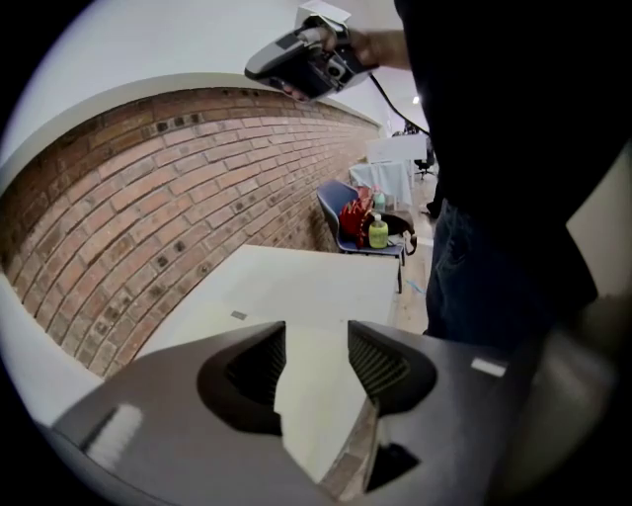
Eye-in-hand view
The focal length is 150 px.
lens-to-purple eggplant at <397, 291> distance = not in frame
depth at the green bottle at <378, 233> = 0.759 m
the red bag depth (from camera) = 0.848 m
